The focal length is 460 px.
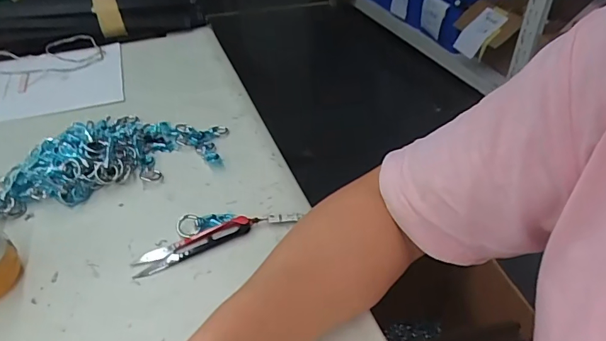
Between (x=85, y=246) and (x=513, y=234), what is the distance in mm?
352

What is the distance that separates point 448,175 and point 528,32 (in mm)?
2021

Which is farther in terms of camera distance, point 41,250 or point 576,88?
point 41,250

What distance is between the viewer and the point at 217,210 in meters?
0.45

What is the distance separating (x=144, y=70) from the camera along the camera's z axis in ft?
2.25

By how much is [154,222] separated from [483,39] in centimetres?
219.3

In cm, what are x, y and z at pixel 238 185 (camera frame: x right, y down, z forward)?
(-6.7, 1.5, 47.1)

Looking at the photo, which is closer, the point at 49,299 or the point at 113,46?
the point at 49,299

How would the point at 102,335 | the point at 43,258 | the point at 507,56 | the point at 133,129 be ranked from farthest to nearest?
the point at 507,56, the point at 133,129, the point at 43,258, the point at 102,335

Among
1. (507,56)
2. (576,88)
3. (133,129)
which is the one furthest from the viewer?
(507,56)

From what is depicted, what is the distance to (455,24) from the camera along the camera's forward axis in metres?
2.41

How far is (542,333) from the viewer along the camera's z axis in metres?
0.28

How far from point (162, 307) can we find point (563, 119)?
0.31 meters

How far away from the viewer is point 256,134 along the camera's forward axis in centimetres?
54.5

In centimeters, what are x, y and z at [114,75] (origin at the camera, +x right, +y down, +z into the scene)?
(-29.8, -15.0, 71.9)

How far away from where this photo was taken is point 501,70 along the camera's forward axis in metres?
2.10

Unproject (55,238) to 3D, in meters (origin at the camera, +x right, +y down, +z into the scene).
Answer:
(-0.227, 0.063, 0.418)

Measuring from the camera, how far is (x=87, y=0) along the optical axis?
2.706 ft

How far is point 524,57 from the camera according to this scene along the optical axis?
2025 mm

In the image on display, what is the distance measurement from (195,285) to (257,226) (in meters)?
0.08

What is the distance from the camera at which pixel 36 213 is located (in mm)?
453

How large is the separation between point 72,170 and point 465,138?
0.38 m

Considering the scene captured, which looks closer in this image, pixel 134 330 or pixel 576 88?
pixel 576 88
